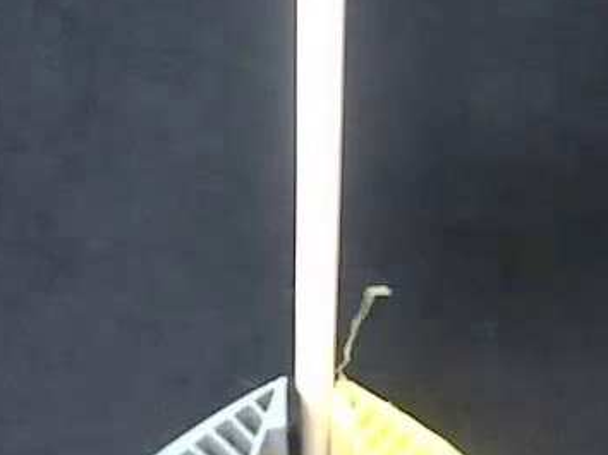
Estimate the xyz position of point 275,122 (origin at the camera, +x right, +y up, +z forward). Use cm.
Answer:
(-0.5, 1.9, 14.4)

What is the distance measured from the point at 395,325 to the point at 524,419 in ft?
0.120

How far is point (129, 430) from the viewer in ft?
0.563

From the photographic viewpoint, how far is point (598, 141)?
141 mm

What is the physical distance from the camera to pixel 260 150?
0.146 metres

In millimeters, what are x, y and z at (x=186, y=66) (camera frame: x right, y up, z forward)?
(-21, 28, 141)

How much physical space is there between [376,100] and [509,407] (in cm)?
7.2

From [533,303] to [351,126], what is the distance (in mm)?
51

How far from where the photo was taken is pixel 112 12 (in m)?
0.139

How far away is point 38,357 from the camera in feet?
0.544

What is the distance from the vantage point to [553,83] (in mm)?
138

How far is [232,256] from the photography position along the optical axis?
15.5cm

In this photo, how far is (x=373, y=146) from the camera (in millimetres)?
145

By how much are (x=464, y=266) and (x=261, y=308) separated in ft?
0.137

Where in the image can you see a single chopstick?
(320, 136)
